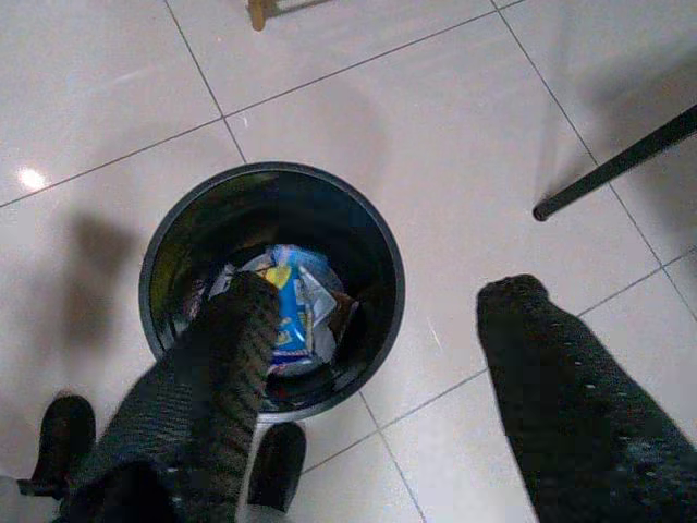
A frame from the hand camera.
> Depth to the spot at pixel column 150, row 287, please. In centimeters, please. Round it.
Maybe 43cm.
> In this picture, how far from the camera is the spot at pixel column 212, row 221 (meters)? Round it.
Somewhere near 0.51m.
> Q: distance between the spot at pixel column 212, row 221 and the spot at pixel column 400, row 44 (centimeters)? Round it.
I get 54cm.
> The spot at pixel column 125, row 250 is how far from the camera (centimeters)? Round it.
It's 67cm away.
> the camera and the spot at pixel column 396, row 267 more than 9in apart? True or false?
true
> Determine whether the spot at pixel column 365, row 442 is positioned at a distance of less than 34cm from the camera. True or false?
false
